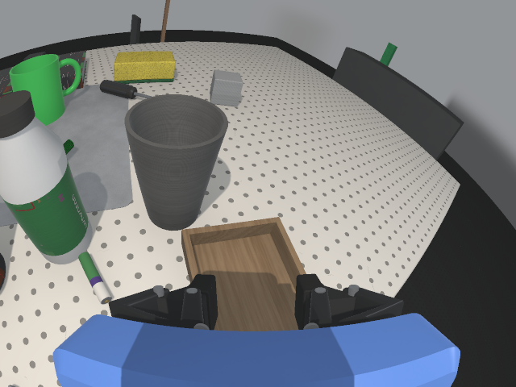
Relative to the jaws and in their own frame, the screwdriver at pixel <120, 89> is 0.210 m to the left, 0.198 m up and 0.220 m forward.
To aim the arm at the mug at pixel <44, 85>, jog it 0.274 m to the left and 0.185 m up.
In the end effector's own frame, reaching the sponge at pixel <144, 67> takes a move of 0.193 m to the left, 0.253 m up and 0.264 m forward.
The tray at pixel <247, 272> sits 0.082 m from the gripper's fingertips.
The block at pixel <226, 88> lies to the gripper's left.
